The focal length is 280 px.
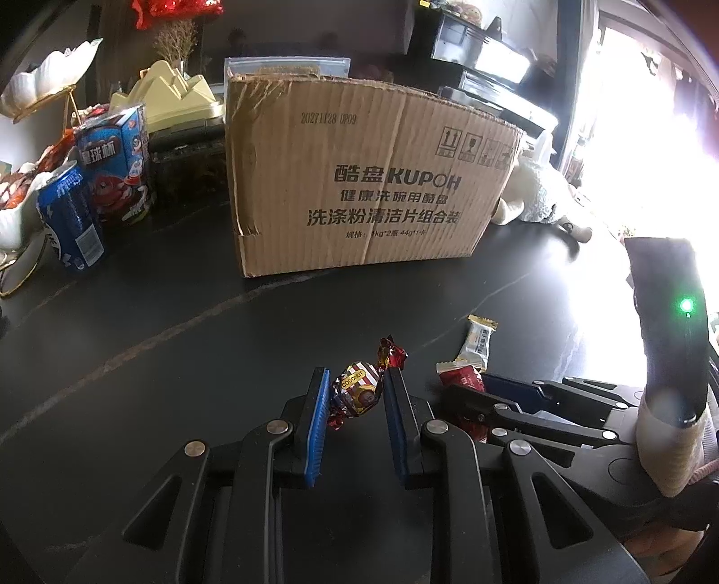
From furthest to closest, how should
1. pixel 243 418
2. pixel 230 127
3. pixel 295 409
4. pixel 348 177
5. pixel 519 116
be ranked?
pixel 519 116
pixel 348 177
pixel 243 418
pixel 230 127
pixel 295 409

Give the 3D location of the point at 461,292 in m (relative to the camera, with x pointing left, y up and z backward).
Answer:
(-0.101, 0.012, -0.253)

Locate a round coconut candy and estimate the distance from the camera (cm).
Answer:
[358, 393], 11.2 cm

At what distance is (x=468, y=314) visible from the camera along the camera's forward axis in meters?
0.236

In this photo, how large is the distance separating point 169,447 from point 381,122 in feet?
0.786

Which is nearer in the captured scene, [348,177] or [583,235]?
[348,177]

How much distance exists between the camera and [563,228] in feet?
1.457

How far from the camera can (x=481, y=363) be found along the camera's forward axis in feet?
0.640

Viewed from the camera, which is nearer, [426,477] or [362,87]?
[426,477]

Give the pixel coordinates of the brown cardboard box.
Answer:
[360, 179]

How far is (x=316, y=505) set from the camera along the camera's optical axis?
12.4 centimetres

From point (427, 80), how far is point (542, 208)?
1433mm

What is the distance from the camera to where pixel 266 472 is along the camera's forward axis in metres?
0.056

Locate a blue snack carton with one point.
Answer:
(119, 165)

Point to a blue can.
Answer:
[71, 220]

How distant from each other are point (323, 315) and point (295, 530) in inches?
5.98

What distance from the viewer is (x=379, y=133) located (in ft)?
0.491

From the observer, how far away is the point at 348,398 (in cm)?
11.2

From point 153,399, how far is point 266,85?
0.664 ft

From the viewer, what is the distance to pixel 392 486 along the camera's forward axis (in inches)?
5.39

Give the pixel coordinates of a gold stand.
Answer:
(34, 268)

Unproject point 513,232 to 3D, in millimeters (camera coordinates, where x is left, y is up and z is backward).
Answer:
(-243, 113, -367)
